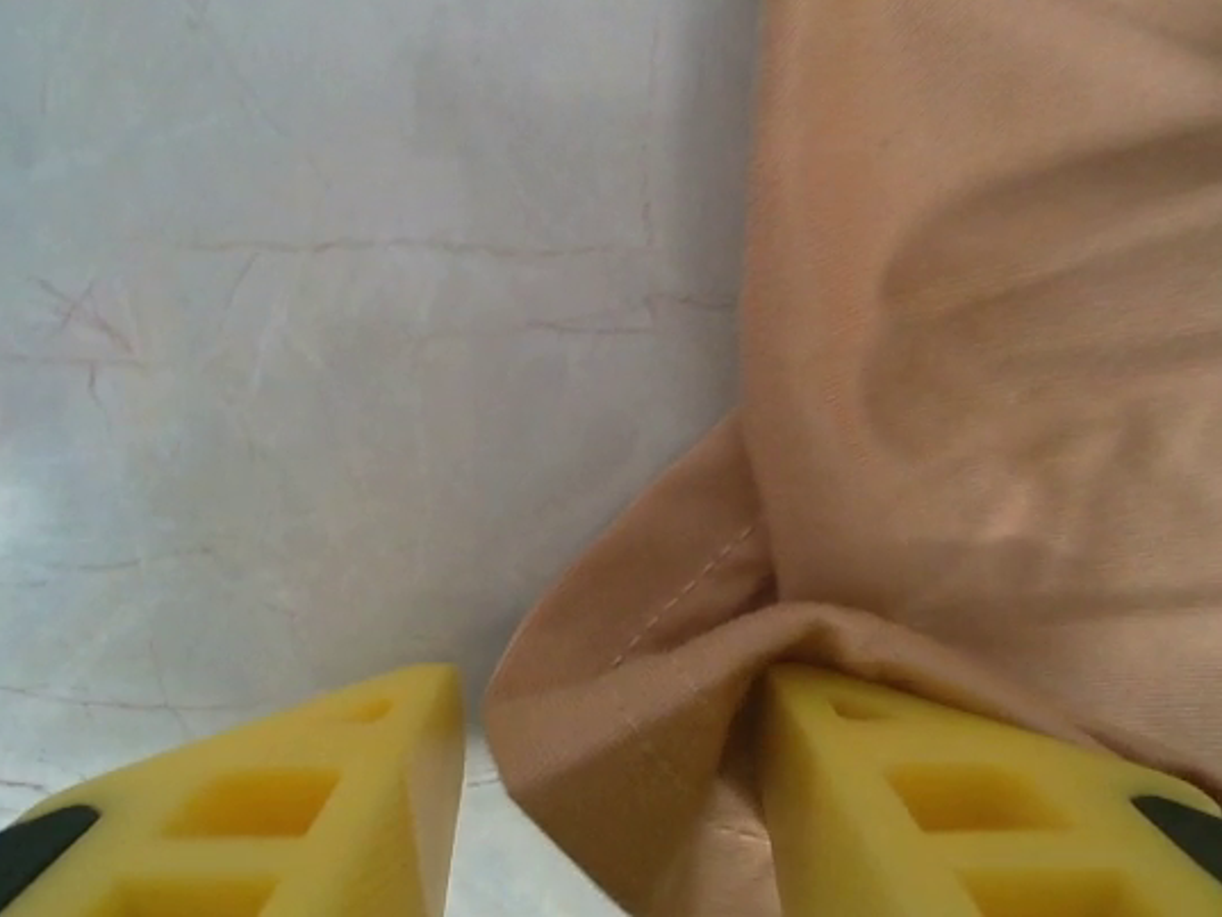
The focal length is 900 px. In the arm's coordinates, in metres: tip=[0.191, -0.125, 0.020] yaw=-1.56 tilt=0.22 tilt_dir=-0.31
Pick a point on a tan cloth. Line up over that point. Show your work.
Tan cloth: at (1022, 478)
Going straight down, the gripper lands at: (611, 711)
Offset right in the image ≈ 0.042 m
Offset up in the image ≈ 0.025 m
Image right, in the arm's axes = (cos(yaw), sin(yaw)) = (cos(-1.56), sin(-1.56)) = (0.011, -1.000)
Image up, in the arm's axes = (-sin(yaw), cos(yaw)) = (1.000, 0.011)
Move = offset right × image right + offset up × image up = 0.042 × (0.011, -1.000) + 0.025 × (1.000, 0.011) = (0.025, -0.042) m
Target = tip + move = (0.191, -0.125) + (0.025, -0.042) = (0.216, -0.167) m
Length of the move = √(0.025² + (-0.042)²) = 0.049 m
Lined up already (within 0.02 m)? 0.049 ≥ 0.02, so no
